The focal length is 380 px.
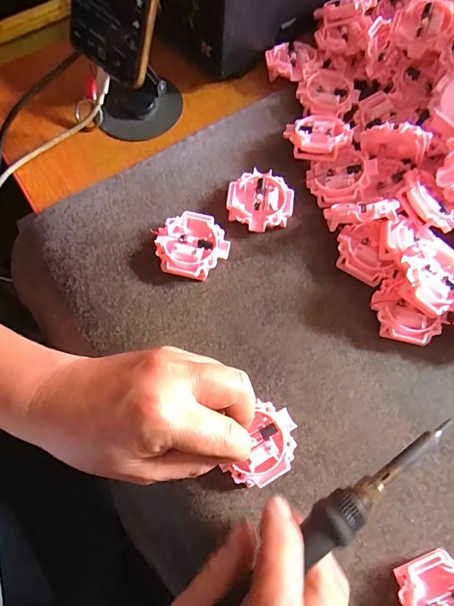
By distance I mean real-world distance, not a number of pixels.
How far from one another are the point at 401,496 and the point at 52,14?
0.538 m

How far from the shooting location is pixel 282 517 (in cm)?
16.7

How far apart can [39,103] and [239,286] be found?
0.853ft

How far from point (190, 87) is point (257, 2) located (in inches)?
3.52

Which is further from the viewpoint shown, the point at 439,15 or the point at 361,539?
the point at 439,15

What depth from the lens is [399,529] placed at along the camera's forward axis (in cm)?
23.4

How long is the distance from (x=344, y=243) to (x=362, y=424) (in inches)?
5.37

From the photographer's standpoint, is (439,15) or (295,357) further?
(439,15)

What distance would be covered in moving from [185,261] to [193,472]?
149 millimetres

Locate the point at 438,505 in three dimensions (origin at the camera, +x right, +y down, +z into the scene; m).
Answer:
(0.140, 0.135, 0.241)

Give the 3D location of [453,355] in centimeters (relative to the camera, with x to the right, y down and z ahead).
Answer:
(17.0, 4.0, 27.9)

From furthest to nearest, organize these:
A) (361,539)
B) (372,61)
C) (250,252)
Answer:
(372,61) > (250,252) > (361,539)

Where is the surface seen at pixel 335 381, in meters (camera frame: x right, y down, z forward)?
(0.079, 0.057, 0.268)

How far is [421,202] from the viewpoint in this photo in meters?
0.290

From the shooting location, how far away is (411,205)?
0.295 meters

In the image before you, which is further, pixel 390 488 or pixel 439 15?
pixel 439 15

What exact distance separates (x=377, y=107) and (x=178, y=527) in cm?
38.4

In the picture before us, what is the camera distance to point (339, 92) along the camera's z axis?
35.7cm

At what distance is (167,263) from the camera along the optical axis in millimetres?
288

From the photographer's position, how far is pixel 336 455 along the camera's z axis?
0.821ft

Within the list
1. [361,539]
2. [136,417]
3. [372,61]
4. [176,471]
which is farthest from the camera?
[372,61]

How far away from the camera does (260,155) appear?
13.55 inches

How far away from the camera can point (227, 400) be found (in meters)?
0.208
